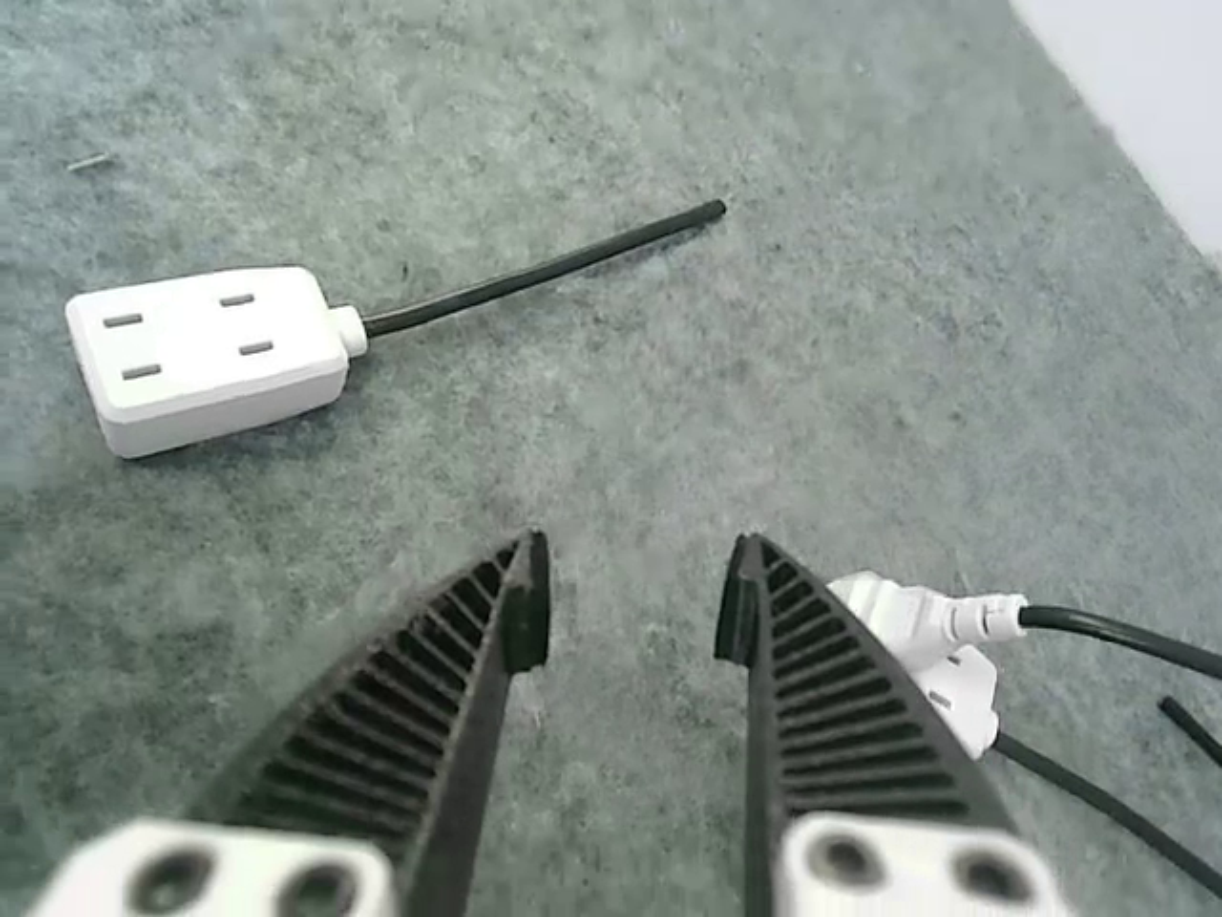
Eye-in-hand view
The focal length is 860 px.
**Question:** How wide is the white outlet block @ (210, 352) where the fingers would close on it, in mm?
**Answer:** 34 mm

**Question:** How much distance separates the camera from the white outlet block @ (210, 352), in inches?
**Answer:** 7.1 in

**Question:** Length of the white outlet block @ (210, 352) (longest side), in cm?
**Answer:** 5.8 cm

